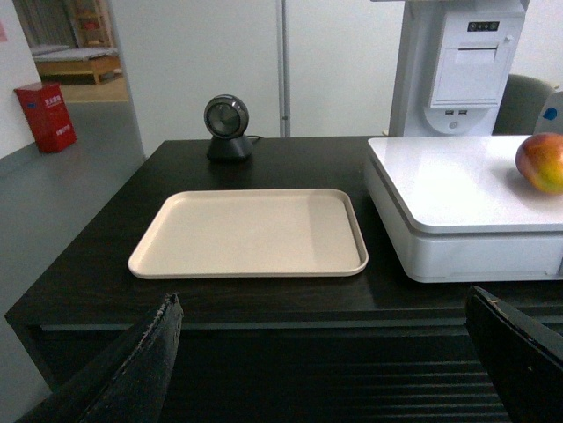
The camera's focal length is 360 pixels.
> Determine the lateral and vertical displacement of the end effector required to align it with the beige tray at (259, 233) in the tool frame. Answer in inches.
2.1 left and 8.2 down
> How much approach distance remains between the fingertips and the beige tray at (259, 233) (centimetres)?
35.5
